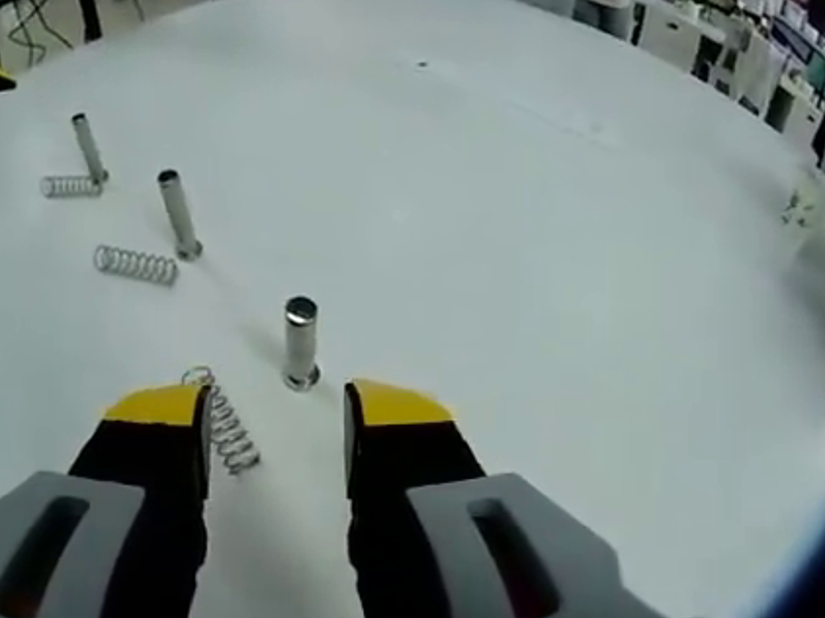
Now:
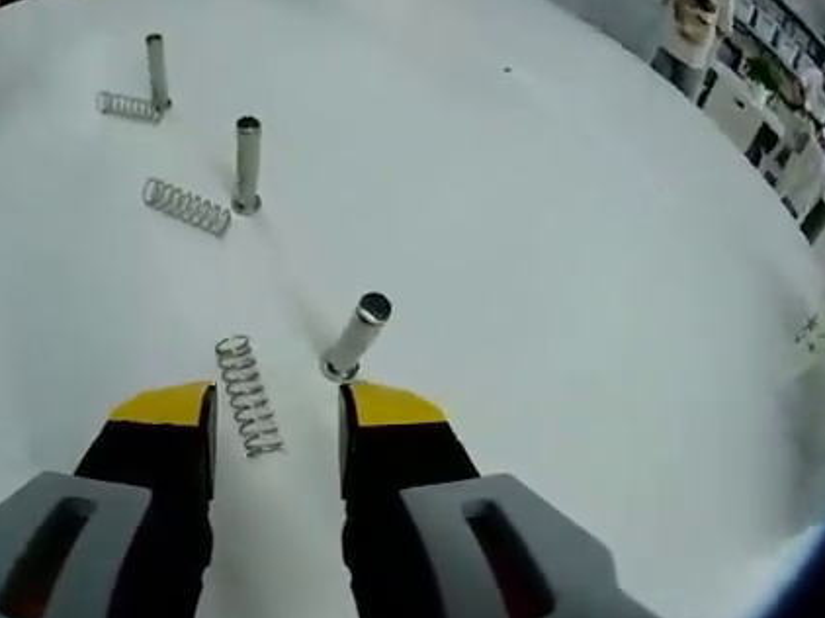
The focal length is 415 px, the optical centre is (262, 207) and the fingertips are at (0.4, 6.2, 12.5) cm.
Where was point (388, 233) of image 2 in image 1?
[325, 249]
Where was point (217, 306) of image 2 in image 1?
[178, 348]
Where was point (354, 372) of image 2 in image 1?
[316, 377]
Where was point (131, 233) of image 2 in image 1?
[90, 300]
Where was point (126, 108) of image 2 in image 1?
[68, 188]
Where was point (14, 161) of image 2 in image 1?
out of view
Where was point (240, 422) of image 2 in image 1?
[216, 443]
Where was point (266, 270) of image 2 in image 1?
[218, 308]
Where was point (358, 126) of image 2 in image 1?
[283, 156]
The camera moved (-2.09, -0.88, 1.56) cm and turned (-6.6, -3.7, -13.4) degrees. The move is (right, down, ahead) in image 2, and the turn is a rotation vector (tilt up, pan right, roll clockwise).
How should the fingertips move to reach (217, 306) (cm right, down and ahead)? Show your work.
Same point in image 1: (178, 348)
Lens distortion: too large to triangulate
Depth ≈ 19.1 cm
Right of the camera = (x - centre x) * depth / focal length = (217 - 262) * 19.1 / 415 = -2.1 cm
Down from the camera = (y - centre y) * depth / focal length = (306 - 207) * 19.1 / 415 = 4.6 cm
Offset = (right, down, depth) - fingertips = (-2.1, 4.6, 19.1) - (0.4, 6.2, 12.5) = (-2.5, -1.6, 6.6) cm
Would closing now pinch that exact spot? no
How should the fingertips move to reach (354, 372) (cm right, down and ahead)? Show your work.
Same point in image 1: (316, 377)
Lens distortion: too large to triangulate
Depth ≈ 17.0 cm
Right of the camera ≈ 4.1 cm
Down from the camera ≈ 7.3 cm
Offset = (right, down, depth) - fingertips = (4.1, 7.3, 17.0) - (0.4, 6.2, 12.5) = (3.7, 1.1, 4.5) cm
Would closing now pinch that exact spot? no
